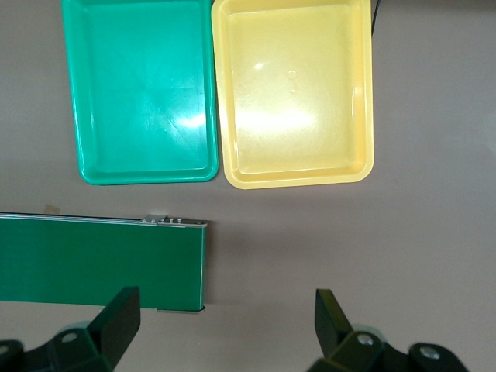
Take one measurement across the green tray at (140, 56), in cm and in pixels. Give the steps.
Physical size ≈ 25.1 cm
Edges: (71, 93), (213, 87)
Apparent size = √((213 - 71)² + (93 - 87)²) = 142 px
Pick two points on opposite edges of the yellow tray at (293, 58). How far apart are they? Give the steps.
Physical size ≈ 26.3 cm
Edges: (219, 94), (371, 91)
Apparent size = √((371 - 219)² + (94 - 91)²) = 152 px
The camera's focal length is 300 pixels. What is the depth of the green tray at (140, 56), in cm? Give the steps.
Depth = focal length × physical size / apparent size = 300 × 25.1 / 142 = 53.0 cm
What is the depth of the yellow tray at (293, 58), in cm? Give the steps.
Depth = focal length × physical size / apparent size = 300 × 26.3 / 152 = 51.9 cm
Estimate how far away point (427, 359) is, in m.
0.093
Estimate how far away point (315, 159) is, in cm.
55.5
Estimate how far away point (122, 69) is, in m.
0.538
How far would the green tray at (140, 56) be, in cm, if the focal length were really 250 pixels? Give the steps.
Depth = focal length × physical size / apparent size = 250 × 25.1 / 142 = 44.2 cm
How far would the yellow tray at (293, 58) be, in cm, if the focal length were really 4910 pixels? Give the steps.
Depth = focal length × physical size / apparent size = 4910 × 26.3 / 152 = 849.6 cm
